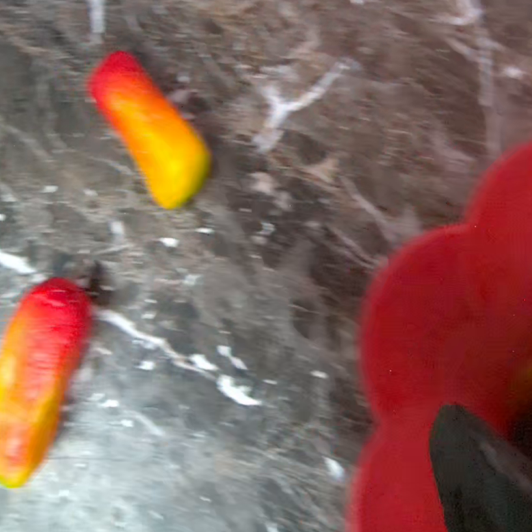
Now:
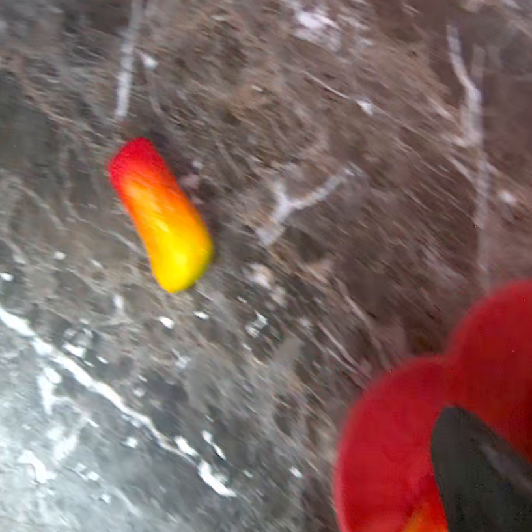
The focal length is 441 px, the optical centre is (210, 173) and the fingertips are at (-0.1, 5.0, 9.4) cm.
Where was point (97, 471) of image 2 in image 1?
[114, 398]
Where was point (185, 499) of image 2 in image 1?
[209, 414]
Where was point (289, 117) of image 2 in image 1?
[275, 18]
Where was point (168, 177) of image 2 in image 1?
[153, 88]
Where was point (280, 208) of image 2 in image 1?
[275, 113]
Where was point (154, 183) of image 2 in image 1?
[139, 96]
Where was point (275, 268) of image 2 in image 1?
[277, 174]
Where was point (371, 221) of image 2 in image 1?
[372, 114]
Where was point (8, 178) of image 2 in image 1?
out of view
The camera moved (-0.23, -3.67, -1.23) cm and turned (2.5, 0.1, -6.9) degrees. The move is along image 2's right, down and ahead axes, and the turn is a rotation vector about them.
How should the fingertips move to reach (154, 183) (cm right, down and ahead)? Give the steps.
In image 1: (139, 96)
Lens distortion: small
Corrected for the turn = (139, 96) rotated by (-2.5, -0.1, 6.9) degrees = (147, 108)
Parallax in y = 108 - 183 = -75 px
Pixels from centre = 108 - 173 = -65 px
Depth = (focal length × move down - pixels from centre × move ahead) / parallax = (441 × (-3.67) - (-65) × (-1.23)) / (-75) = (-1618.47 - 79.95) / (-75) = -1698.42 / (-75) = 22.6 cm
Right of the camera = (x - centre x) × depth / focal length = (154 - 210) × 22.6 / 441 = -2.9 cm
Down from the camera = (y - centre y) × depth / focal length = (183 - 173) × 22.6 / 441 = 0.5 cm
Offset = (right, down, depth) - fingertips = (-2.9, 0.5, 22.6) - (-0.1, 5.0, 9.4) = (-2.8, -4.5, 13.2) cm
Between the fingers? no
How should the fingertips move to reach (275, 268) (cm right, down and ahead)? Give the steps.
In image 1: (277, 174)
Lens distortion: small, but non-square pixels can throw off triangulation
Estimated depth ≈ 25.7 cm
Right of the camera ≈ 3.8 cm
Down from the camera ≈ 5.2 cm
Offset = (right, down, depth) - fingertips = (3.8, 5.2, 25.7) - (-0.1, 5.0, 9.4) = (3.9, 0.2, 16.3) cm
Between the fingers? no
